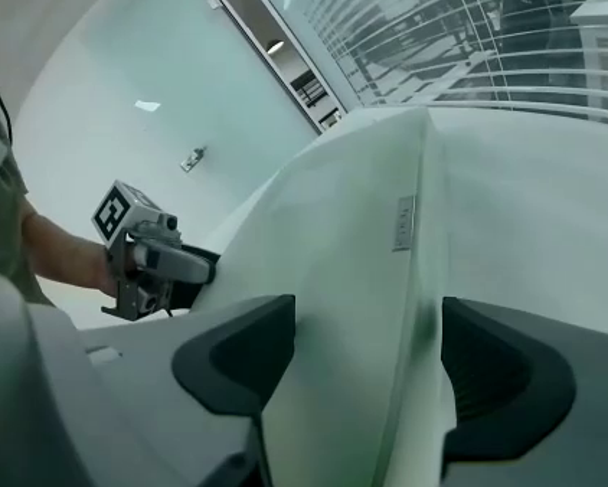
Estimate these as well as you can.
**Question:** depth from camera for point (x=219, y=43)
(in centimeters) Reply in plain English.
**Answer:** From the viewpoint of this photo, point (x=219, y=43) is 111.3 centimeters away.

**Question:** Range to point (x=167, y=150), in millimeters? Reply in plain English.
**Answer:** In camera coordinates, point (x=167, y=150) has a depth of 1326 millimeters.

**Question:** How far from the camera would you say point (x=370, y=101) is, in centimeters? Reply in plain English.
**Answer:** The camera is separated from point (x=370, y=101) by 47.0 centimeters.

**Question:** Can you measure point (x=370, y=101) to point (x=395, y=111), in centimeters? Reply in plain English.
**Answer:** A string stretched from point (x=370, y=101) to point (x=395, y=111) would measure 12.6 centimeters.

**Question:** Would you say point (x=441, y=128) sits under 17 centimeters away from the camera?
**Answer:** no

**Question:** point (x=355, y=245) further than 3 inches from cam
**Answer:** yes

